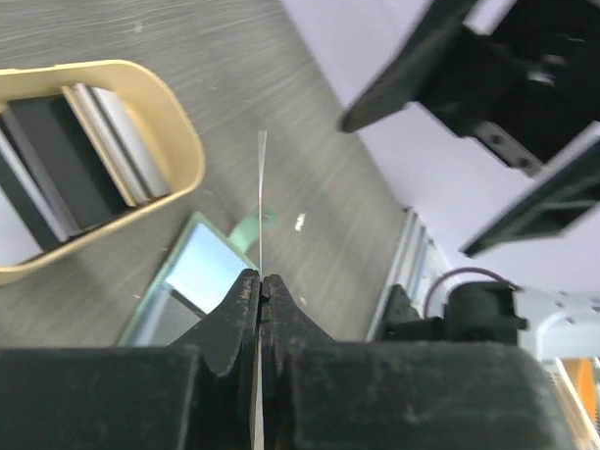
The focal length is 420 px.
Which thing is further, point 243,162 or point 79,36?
point 243,162

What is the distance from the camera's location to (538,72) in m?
0.23

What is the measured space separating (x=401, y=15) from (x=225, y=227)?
1.438 ft

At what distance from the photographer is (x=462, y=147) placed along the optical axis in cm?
68.3

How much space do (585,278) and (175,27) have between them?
2.390 ft

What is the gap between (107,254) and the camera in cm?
27.1

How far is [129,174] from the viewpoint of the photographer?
0.27m

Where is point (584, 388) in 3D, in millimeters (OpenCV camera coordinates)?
(555, 321, 864)

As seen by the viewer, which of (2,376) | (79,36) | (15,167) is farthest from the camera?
(79,36)

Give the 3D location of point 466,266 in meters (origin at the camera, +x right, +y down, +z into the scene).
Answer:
(0.298, 0.075, 0.790)

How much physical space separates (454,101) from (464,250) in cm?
10.3

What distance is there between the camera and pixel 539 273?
750mm

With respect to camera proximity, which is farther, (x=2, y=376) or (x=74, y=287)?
(x=74, y=287)

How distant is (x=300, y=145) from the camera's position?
531 mm

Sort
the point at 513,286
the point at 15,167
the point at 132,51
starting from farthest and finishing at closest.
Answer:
the point at 513,286 > the point at 132,51 > the point at 15,167

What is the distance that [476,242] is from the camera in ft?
0.62

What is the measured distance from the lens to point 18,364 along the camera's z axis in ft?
0.10

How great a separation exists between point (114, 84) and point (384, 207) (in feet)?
1.53

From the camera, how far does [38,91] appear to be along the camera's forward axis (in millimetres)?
246

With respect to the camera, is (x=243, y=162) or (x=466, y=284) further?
(x=466, y=284)

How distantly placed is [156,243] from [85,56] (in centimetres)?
15.5

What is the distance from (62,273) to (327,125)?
0.45 m

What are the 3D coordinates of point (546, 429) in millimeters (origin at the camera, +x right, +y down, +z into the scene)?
(18, 15, 32)
